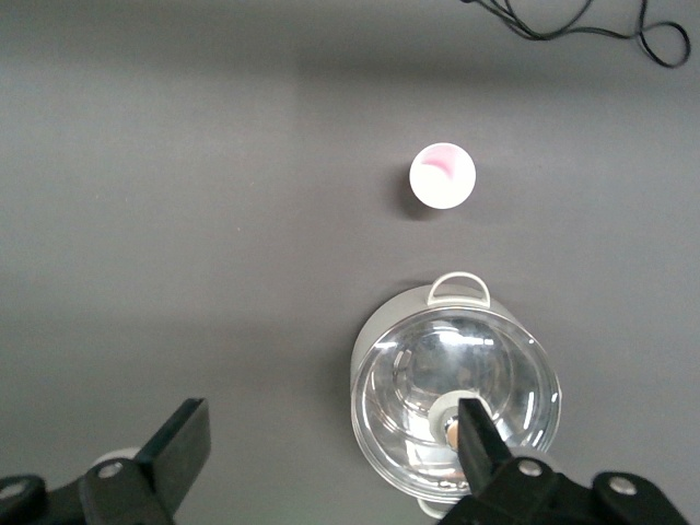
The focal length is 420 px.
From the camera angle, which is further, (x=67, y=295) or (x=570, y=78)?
(x=67, y=295)

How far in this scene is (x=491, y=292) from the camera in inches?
23.63

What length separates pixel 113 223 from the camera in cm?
59.8

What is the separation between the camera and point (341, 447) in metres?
0.639

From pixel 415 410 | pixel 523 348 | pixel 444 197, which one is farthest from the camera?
pixel 415 410

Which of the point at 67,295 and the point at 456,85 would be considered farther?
the point at 67,295

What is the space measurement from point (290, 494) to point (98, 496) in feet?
2.079

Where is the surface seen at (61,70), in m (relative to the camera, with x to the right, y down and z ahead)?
(-0.396, -0.263, 0.570)

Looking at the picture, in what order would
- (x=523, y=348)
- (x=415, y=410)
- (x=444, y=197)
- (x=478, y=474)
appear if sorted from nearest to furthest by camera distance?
(x=478, y=474) → (x=523, y=348) → (x=444, y=197) → (x=415, y=410)

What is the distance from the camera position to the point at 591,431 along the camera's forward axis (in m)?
0.625

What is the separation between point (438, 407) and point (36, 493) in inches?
15.84

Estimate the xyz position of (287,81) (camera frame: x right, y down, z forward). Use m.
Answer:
(-0.088, -0.245, 0.565)

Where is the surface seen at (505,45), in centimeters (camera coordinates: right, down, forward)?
(20.1, -28.9, 55.4)

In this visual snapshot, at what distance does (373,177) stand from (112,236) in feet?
1.250

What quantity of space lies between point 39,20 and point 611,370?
93.0 centimetres

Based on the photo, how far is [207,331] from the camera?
617 millimetres

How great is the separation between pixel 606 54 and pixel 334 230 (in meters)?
0.429

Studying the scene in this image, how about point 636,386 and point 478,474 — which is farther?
point 636,386

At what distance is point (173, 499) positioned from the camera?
124mm

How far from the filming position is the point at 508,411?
55.8 centimetres

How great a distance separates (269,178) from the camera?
0.584 m

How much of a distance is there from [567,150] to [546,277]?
6.90 inches

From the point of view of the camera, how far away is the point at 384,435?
1.674 ft
